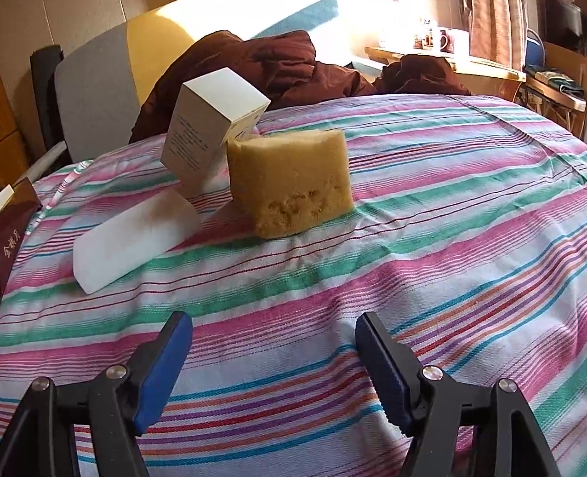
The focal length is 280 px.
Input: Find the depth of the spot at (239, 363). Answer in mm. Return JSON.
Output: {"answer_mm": 118}
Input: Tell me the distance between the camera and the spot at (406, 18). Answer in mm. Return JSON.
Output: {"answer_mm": 875}
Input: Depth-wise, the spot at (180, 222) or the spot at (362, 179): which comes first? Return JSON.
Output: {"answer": "spot at (180, 222)"}
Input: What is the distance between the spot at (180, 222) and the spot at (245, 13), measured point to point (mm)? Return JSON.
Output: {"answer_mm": 915}
